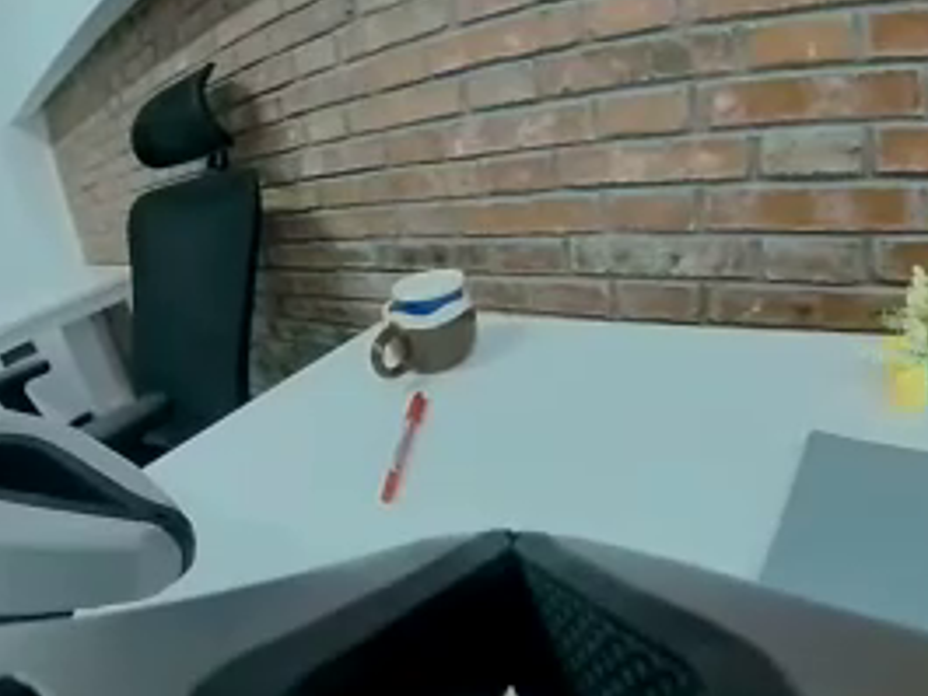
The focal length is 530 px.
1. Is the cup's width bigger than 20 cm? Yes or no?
no
